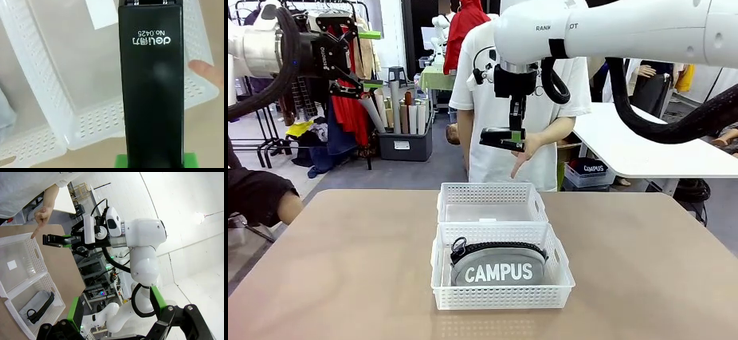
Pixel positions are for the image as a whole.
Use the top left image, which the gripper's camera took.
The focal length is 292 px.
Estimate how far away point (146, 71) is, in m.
0.119
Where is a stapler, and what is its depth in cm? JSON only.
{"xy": [152, 93], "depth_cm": 12.2}
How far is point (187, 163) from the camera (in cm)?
13.2
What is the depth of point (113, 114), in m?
0.398
